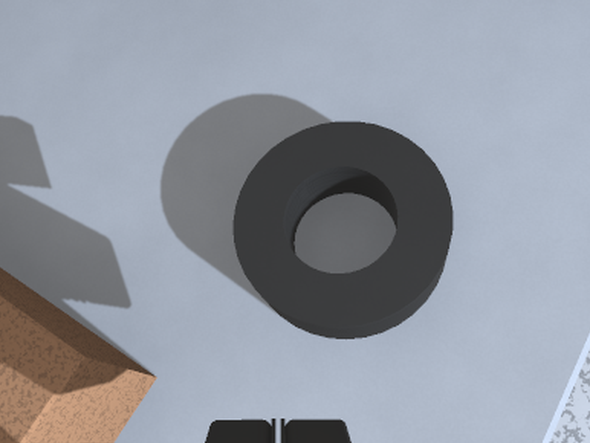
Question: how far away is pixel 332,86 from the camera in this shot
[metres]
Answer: 0.20 metres

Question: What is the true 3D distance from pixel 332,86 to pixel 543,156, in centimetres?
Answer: 7 centimetres

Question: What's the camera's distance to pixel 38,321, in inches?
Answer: 6 inches

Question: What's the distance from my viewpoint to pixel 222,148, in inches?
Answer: 8 inches

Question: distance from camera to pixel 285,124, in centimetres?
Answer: 20 centimetres

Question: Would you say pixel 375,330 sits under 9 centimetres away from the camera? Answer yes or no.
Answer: No

